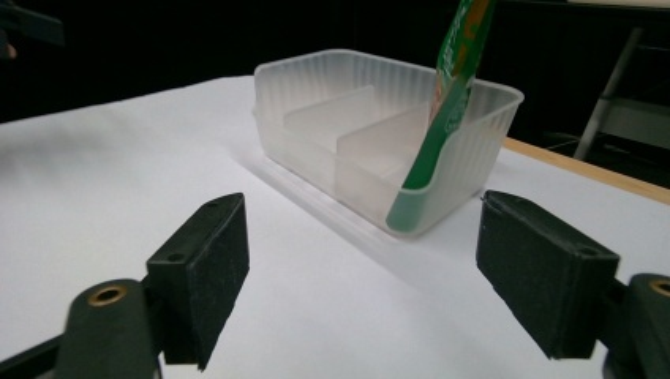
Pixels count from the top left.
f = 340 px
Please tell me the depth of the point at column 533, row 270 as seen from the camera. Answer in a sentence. That's 7.7 cm.
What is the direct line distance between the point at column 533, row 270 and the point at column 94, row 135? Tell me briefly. Roughly 51.0 cm in a straight line.
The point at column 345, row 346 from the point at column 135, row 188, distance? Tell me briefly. About 26.1 cm, straight-line.
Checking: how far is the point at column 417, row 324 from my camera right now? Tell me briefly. Estimated at 21.2 cm.
